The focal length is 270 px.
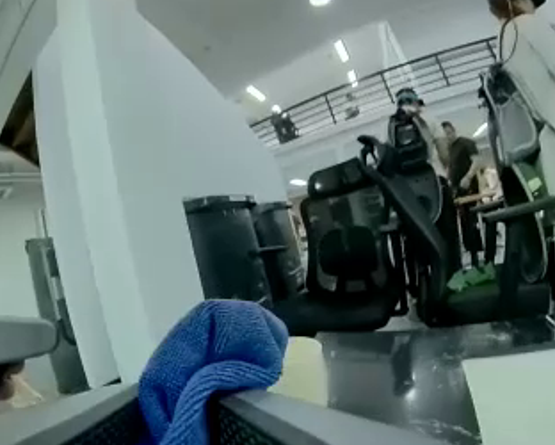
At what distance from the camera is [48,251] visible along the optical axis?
116.3cm

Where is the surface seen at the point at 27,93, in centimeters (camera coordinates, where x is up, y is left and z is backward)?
(124.3, 203.6, -157.0)

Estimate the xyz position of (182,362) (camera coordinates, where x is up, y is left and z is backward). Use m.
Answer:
(-0.048, 0.030, -0.079)

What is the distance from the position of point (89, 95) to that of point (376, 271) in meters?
1.42

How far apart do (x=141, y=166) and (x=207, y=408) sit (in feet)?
2.37

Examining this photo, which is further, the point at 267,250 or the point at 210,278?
the point at 267,250

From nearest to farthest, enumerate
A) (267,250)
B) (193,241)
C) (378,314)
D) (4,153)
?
(378,314), (193,241), (267,250), (4,153)

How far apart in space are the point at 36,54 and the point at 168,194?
5.333 ft

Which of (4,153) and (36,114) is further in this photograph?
(4,153)

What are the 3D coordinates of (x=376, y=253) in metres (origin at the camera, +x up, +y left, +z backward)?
(-0.145, -0.491, -1.381)

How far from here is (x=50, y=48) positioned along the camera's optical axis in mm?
1156

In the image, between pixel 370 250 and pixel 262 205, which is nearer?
pixel 370 250

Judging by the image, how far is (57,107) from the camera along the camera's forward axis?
1.17 m

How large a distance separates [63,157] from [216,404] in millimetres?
1658

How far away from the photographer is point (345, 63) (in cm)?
625.1

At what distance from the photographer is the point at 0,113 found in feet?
4.48

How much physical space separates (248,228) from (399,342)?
0.98 m

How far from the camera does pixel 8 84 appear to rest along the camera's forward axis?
1.19 metres

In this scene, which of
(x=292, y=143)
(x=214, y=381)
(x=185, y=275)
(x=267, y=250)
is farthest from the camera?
(x=292, y=143)

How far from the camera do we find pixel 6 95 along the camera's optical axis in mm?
1256

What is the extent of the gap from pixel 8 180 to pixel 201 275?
3.29 m

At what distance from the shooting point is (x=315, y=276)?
1.54m

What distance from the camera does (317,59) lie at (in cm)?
632.5
